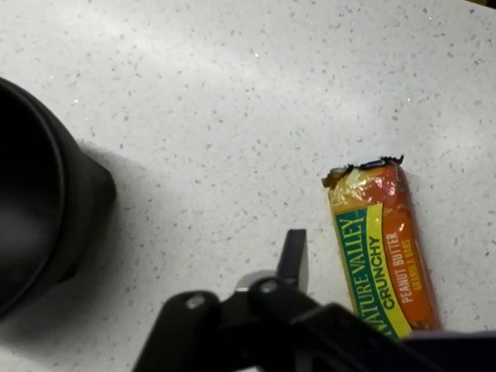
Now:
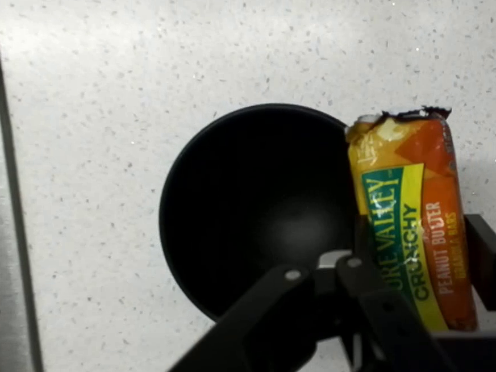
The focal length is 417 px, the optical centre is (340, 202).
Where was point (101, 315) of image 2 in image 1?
out of view
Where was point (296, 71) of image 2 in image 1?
[108, 76]
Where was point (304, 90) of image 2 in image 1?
[107, 97]
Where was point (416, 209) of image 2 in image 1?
moved
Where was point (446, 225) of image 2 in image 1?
moved
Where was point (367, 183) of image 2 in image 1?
moved
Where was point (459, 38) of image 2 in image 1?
[273, 105]
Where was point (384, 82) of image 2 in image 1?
[185, 118]
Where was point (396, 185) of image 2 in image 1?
moved
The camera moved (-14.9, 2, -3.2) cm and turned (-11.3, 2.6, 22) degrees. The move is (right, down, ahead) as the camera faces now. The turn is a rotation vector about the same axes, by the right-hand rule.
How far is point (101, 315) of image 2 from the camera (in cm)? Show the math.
Same point in image 1: out of view, so can't triangulate
Depth ≈ 28.4 cm
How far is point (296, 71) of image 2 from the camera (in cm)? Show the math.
Same point in image 1: (108, 76)
Lens distortion: small
Corrected for the turn = (108, 76) rotated by (11.3, -2.6, -22) degrees = (18, 89)
Disparity in x = 18 − 296 = -278 px
Pixels from centre = 18 − 340 = -322 px
Depth = (focal length × move right − pixels from centre × move ahead) / disparity = (417 × (-14.9) − (-322) × (-3.2)) / (-278) = (-6213.3 − 1030.4) / (-278) = -7243.7 / (-278) = 26.1 cm
